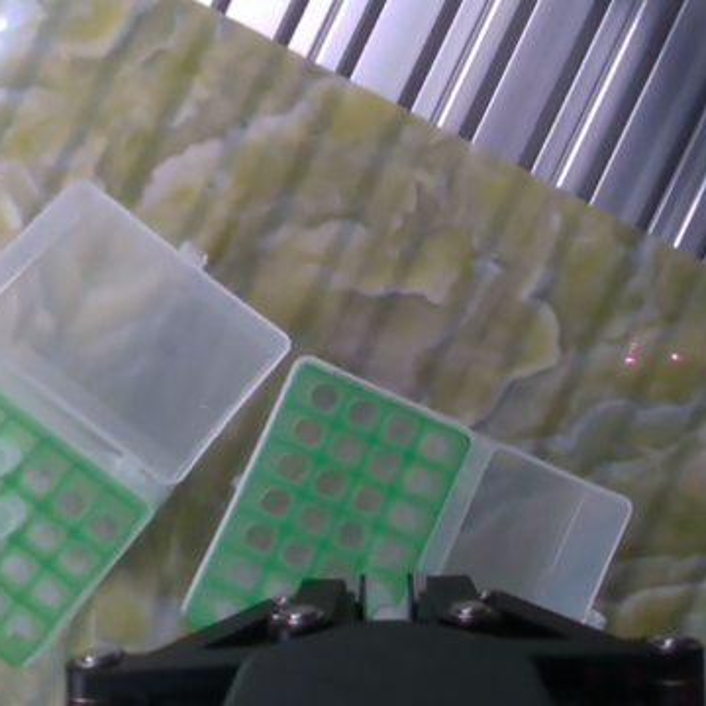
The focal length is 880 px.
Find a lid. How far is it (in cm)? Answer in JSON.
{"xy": [97, 310], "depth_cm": 50.3}
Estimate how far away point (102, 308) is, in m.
0.503
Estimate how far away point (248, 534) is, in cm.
38.1
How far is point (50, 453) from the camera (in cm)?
37.2
